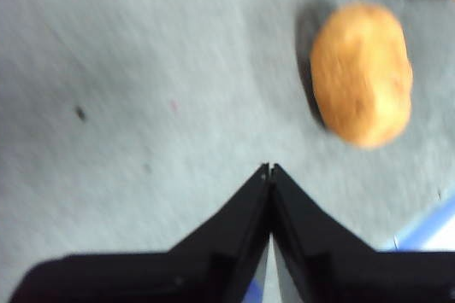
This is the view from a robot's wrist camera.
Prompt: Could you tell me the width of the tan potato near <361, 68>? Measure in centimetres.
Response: 6.0 centimetres.

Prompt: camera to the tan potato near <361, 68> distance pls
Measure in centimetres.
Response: 21.7 centimetres.

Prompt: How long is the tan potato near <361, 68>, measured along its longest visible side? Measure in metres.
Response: 0.085 metres.

